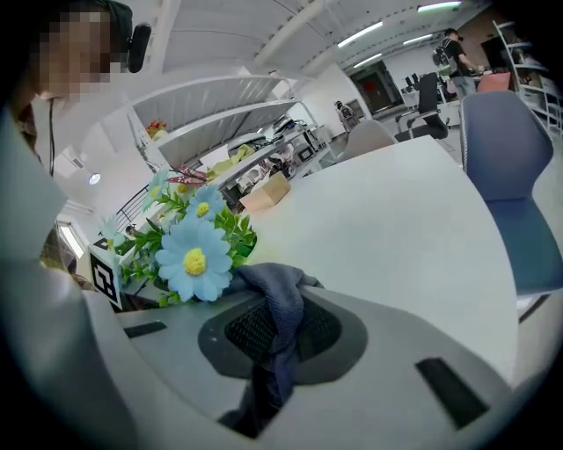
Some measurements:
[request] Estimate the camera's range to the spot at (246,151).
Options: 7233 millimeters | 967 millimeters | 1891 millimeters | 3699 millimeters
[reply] 967 millimeters
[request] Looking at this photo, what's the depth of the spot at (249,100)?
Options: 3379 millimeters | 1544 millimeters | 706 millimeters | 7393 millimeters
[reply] 1544 millimeters
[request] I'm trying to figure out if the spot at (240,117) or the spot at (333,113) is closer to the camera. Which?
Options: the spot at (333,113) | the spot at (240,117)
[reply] the spot at (240,117)
